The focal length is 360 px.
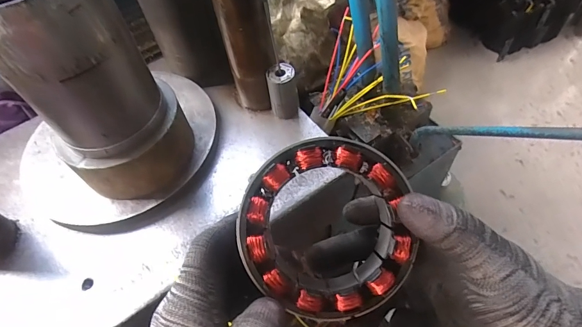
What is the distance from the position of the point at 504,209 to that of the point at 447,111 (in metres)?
0.33

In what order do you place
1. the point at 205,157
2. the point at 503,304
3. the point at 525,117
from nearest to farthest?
1. the point at 503,304
2. the point at 205,157
3. the point at 525,117

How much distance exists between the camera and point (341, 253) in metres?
0.28

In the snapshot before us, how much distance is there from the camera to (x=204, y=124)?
50.4 centimetres

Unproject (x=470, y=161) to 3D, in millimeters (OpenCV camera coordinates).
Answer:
(467, -6, 936)

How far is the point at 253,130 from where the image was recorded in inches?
20.43

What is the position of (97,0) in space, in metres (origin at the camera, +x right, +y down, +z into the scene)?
(-0.167, -0.140, 0.311)

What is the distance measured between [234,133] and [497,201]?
0.72m

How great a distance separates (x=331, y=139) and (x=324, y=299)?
104 millimetres

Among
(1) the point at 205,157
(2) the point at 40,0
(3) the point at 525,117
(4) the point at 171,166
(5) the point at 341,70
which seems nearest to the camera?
(2) the point at 40,0

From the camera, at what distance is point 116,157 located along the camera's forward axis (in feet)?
1.29

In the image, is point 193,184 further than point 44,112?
Yes

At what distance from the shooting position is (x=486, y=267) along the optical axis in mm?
195

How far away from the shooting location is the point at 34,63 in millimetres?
289

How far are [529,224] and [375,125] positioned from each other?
21.31 inches

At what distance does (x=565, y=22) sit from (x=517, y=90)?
0.31m

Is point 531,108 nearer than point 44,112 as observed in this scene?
No

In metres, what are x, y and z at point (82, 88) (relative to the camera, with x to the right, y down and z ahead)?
(-0.192, -0.069, 0.332)

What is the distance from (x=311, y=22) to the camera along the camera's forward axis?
66.8 centimetres

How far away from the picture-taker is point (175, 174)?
1.466ft

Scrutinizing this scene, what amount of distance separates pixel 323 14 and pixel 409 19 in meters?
0.49

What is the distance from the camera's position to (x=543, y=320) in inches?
7.65

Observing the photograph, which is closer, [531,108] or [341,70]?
[341,70]
